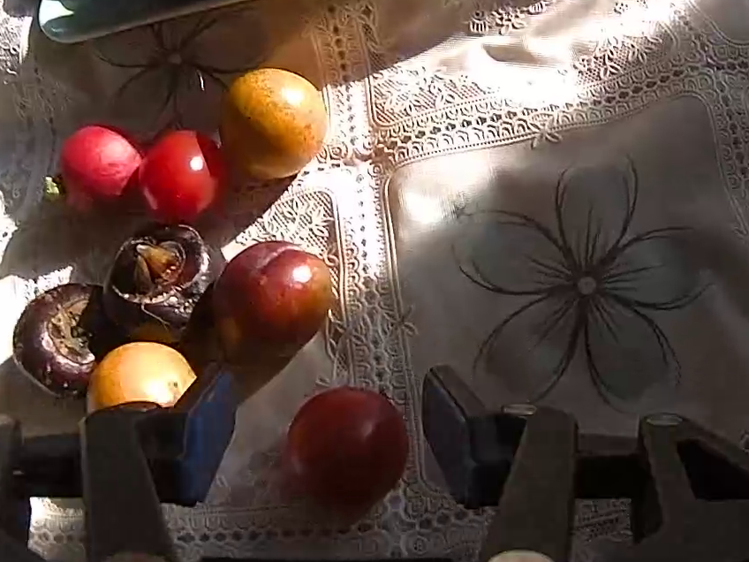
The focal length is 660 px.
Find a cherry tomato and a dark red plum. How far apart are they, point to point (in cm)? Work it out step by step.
Cherry tomato: pixel (181, 174), depth ≈ 22.2 cm
Dark red plum: pixel (347, 457), depth ≈ 16.8 cm
Offset in the image plane ≈ 9.6 cm
Depth offset = 22.2 - 16.8 = 5.4 cm
Distance = √(offset in the image plane² + depth offset²) = √(9.6² + 5.4²) = 11.0 cm
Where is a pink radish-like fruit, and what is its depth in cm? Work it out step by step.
Position in the image: (100, 165)
Edges: (96, 201), (104, 125)
Span in pixels = √((104 - 96)² + (201 - 125)²) = 76 px
Real span ≈ 2.8 cm
Distance from the camera = focal length · real span / span in pixels = 660 · 2.8 / 76 = 24.3 cm
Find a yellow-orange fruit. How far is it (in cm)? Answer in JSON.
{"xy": [274, 124], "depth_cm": 21.6}
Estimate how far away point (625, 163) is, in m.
0.198
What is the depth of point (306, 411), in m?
0.178
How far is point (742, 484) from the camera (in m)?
0.066
